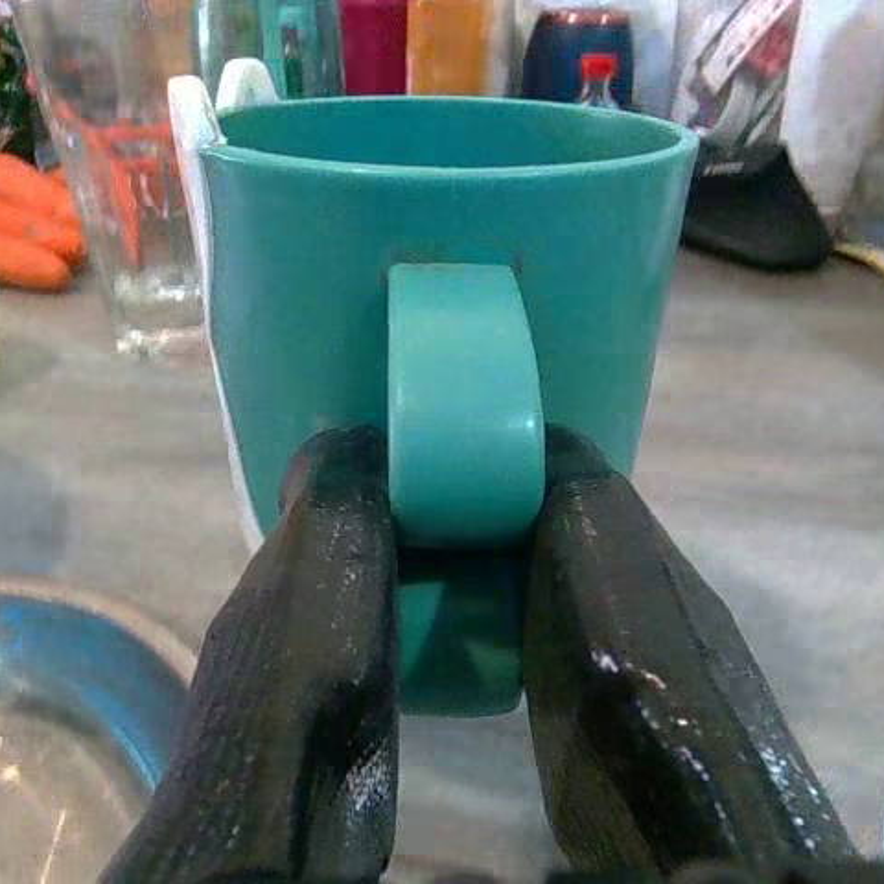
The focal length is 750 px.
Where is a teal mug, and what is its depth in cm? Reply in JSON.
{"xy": [441, 271], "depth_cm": 9.0}
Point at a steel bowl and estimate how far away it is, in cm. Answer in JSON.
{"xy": [15, 708], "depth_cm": 15.8}
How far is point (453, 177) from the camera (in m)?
0.087
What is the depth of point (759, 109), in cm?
46.9
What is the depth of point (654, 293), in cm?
11.7
